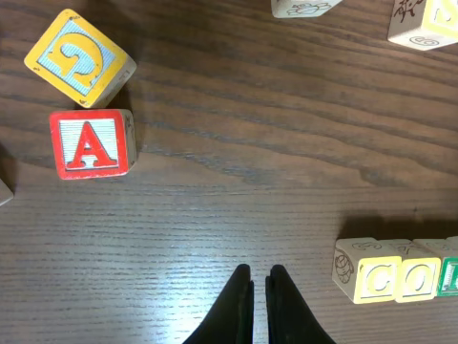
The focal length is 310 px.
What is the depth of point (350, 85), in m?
0.193
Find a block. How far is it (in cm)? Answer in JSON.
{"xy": [74, 57], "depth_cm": 13.0}
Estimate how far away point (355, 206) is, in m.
0.211
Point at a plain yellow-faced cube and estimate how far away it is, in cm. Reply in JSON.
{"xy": [428, 24], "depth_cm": 16.6}
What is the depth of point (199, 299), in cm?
19.6
